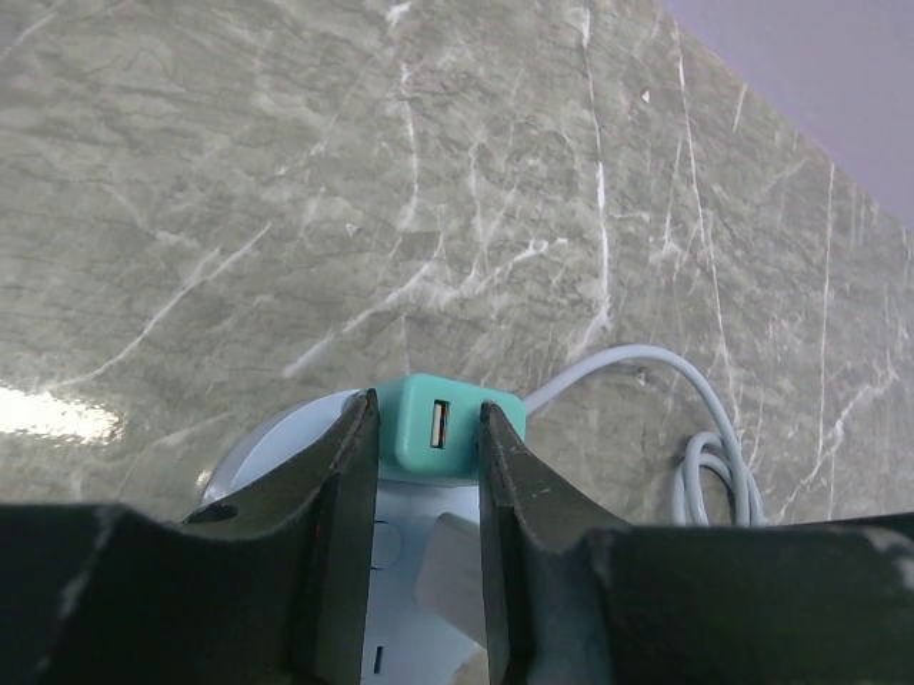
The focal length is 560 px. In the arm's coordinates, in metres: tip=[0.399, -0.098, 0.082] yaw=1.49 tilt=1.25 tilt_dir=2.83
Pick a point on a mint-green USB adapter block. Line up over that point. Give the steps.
Mint-green USB adapter block: pixel (433, 428)
Going straight down, the gripper lands at: (432, 412)
Offset right in the image ≈ -0.001 m
Offset up in the image ≈ -0.004 m
Image right, in the arm's axes = (cos(yaw), sin(yaw)) = (cos(1.49), sin(1.49)) = (0.081, 0.997)
Image up, in the arm's axes = (-sin(yaw), cos(yaw)) = (-0.997, 0.081)
Move = offset right × image right + offset up × image up = -0.001 × (0.081, 0.997) + (-0.004) × (-0.997, 0.081) = (0.004, -0.001) m
Goal = tip + move = (0.399, -0.098) + (0.004, -0.001) = (0.403, -0.099) m
Distance to move = √(0.004² + (-0.001)²) = 0.004 m
Lined up before the move (within 0.02 m)? 0.004 < 0.02, so yes
